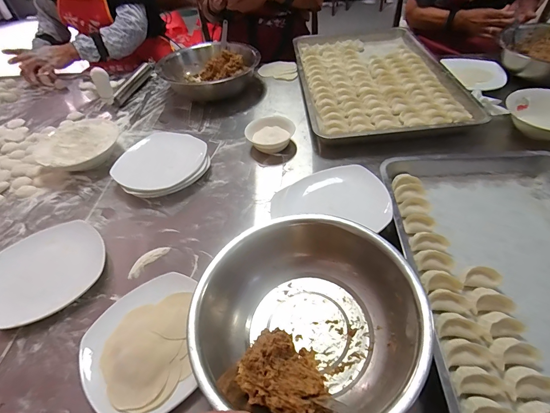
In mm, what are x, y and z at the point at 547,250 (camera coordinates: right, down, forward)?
(429, 70, 471)

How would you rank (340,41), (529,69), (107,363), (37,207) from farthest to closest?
(340,41)
(529,69)
(37,207)
(107,363)

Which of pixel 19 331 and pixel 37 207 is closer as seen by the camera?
pixel 19 331

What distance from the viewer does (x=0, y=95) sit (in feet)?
3.201

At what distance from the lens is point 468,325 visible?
15.64 inches

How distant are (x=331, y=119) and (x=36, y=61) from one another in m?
0.810

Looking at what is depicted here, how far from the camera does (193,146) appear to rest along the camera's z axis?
0.677 m

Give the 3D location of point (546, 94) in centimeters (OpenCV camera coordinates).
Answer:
(60.0, -24.7, 66.1)

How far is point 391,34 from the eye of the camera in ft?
3.363

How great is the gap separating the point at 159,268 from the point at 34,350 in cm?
19.0

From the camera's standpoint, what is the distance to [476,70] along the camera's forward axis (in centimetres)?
82.8

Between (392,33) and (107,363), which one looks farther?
(392,33)

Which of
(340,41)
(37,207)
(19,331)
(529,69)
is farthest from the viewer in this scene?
(340,41)

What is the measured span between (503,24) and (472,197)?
2.265ft

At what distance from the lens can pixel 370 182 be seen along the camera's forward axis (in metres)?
0.547

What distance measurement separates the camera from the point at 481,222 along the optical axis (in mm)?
517

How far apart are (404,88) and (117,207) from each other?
736 mm

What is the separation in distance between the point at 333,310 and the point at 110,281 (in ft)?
1.176

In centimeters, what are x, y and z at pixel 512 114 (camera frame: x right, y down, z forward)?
(53.8, -20.8, 68.3)

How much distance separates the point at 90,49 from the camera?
0.956 metres

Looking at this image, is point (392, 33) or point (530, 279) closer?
point (530, 279)

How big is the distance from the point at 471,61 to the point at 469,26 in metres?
0.197

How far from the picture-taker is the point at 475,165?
0.580m
